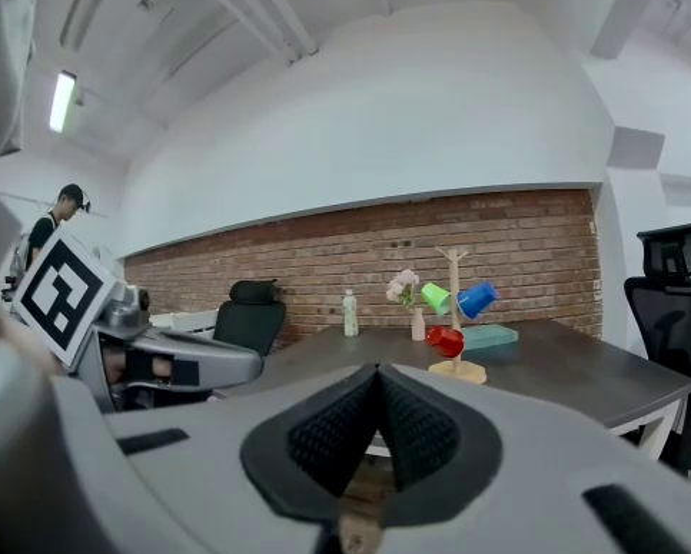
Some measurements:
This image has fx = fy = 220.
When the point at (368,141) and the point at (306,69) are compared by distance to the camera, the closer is the point at (368,141).
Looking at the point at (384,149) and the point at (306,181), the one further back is the point at (306,181).
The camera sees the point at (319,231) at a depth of 131.9 centimeters.
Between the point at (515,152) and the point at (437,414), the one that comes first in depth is the point at (437,414).
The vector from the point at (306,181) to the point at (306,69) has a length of 100.2 centimeters.
